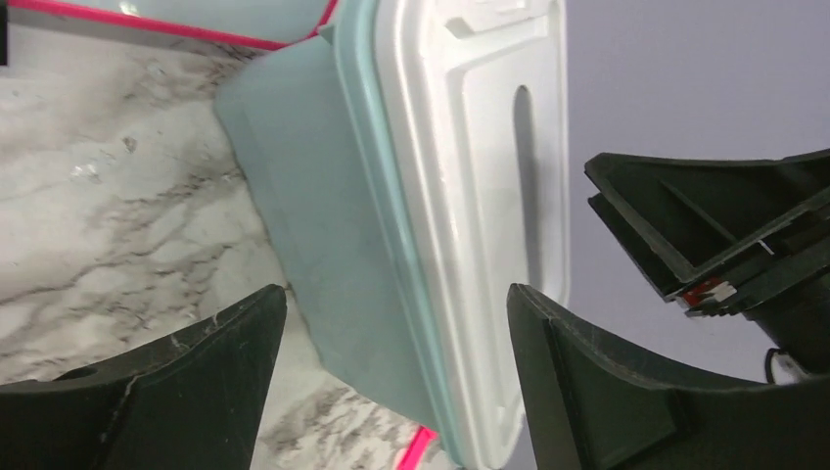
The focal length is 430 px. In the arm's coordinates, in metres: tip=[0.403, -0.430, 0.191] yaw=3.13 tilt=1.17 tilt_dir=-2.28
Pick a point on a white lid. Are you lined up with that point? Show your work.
White lid: pixel (468, 53)
Going straight down, the gripper lands at: (157, 258)
Error right in the picture ≈ 0.060 m
Error up in the picture ≈ 0.100 m
Picture right, in the arm's axes = (cos(yaw), sin(yaw)) = (cos(3.13), sin(3.13)) = (-1.000, 0.012)
Picture up, in the arm's axes = (-sin(yaw), cos(yaw)) = (-0.012, -1.000)
Move = error right · picture right + error up · picture up = 0.060 · (-1.000, 0.012) + 0.100 · (-0.012, -1.000) = (-0.061, -0.099) m
New position = tip + move = (0.403, -0.430) + (-0.061, -0.099) = (0.342, -0.529) m
Length of the move = √((-0.061)² + (-0.099)²) = 0.116 m
Lined up (within 0.02 m)? 0.116 ≥ 0.02, so no
